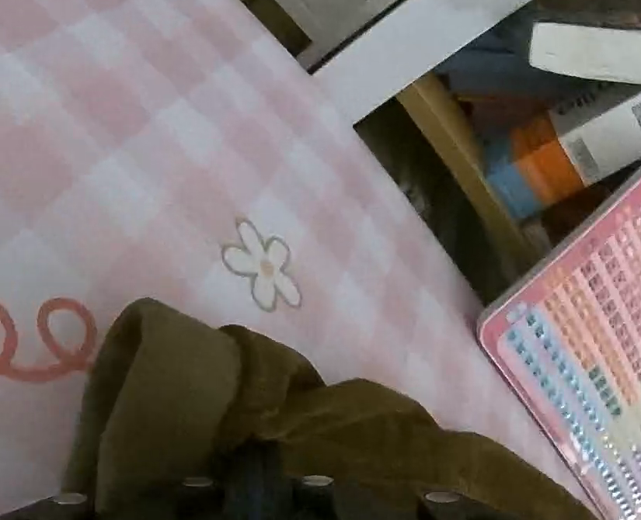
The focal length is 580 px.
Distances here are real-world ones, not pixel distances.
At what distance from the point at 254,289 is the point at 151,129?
0.229 feet

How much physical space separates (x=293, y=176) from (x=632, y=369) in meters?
0.277

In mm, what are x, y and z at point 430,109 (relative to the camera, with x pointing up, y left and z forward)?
(93, -69, 346)

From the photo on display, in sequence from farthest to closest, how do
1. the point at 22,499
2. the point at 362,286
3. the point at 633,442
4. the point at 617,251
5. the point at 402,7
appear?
the point at 633,442 → the point at 617,251 → the point at 402,7 → the point at 362,286 → the point at 22,499

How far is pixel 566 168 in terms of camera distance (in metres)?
0.342

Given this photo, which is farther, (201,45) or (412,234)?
(412,234)

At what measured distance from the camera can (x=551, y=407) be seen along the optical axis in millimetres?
361

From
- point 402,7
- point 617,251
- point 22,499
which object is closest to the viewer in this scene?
point 22,499

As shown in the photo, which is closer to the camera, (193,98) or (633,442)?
(193,98)

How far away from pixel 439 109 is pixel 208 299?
0.235 meters

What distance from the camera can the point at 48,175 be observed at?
157mm

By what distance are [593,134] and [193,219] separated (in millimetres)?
258

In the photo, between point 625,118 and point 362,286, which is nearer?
point 362,286

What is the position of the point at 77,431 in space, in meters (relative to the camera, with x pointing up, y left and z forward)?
(-0.041, 0.058, 0.126)

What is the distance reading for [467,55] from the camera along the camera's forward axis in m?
0.380

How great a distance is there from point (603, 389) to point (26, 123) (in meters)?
0.377

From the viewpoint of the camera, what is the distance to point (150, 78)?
0.214 metres

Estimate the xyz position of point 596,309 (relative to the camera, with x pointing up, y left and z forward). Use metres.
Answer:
(-0.028, -0.177, 0.340)

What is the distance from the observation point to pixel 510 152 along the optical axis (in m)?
0.364

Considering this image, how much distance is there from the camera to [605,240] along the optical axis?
324 mm

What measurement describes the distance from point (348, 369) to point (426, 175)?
0.208 metres

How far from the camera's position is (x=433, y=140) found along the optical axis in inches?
13.94

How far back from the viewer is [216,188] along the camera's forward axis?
215mm
